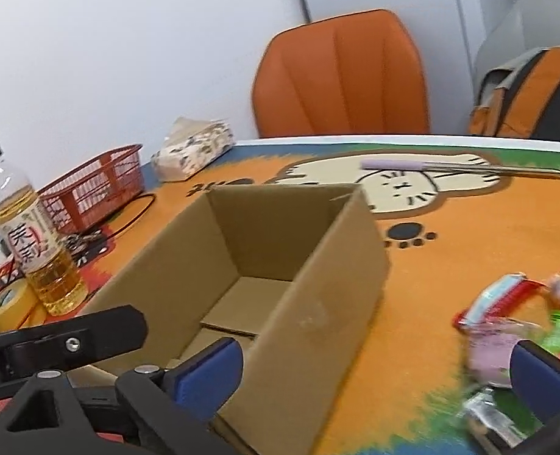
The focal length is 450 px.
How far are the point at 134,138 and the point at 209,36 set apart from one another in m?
0.335

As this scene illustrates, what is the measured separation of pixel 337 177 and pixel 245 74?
0.727 m

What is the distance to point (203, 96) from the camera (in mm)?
1120

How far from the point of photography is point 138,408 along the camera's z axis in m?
0.078

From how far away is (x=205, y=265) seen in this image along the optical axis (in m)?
0.399

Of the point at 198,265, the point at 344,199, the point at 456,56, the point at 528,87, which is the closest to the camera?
the point at 344,199

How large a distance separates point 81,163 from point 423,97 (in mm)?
824

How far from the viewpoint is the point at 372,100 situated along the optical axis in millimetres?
1163

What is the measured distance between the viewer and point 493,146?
536 mm

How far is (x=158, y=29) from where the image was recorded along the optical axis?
0.998 meters

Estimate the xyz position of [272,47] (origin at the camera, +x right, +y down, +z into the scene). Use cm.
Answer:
(-3.8, -50.8, 122.9)

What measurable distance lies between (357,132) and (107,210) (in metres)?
0.734

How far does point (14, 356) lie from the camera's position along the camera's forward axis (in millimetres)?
136

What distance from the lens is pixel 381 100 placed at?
114.8cm

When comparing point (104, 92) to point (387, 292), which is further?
point (104, 92)

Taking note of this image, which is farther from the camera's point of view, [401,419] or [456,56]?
[456,56]

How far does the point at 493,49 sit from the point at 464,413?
2.808ft

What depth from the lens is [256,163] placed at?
0.746 meters

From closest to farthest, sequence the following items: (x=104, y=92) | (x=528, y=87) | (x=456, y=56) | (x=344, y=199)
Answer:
(x=344, y=199) → (x=528, y=87) → (x=104, y=92) → (x=456, y=56)

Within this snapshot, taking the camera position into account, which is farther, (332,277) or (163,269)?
(163,269)

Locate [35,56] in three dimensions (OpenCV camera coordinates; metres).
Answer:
(-0.524, -0.343, 0.798)

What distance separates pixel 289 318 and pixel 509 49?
33.94 inches

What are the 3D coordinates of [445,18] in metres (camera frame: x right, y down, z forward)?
(0.409, -0.550, 1.042)
